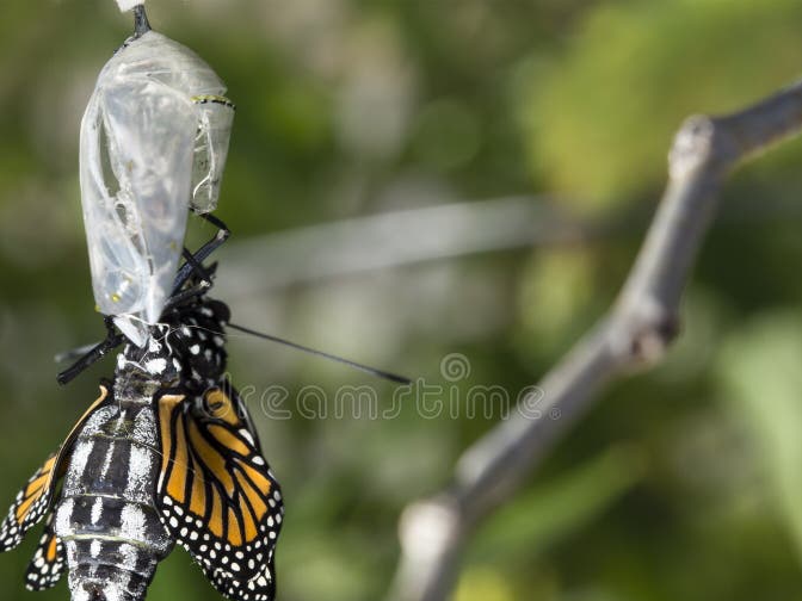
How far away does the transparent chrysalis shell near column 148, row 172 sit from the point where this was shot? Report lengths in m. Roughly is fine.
0.14 metres
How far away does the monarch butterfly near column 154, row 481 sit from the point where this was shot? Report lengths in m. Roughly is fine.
0.15 metres
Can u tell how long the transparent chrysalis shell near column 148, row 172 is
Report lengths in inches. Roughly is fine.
1 inch
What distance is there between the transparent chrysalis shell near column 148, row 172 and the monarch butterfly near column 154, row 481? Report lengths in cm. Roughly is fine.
3 centimetres
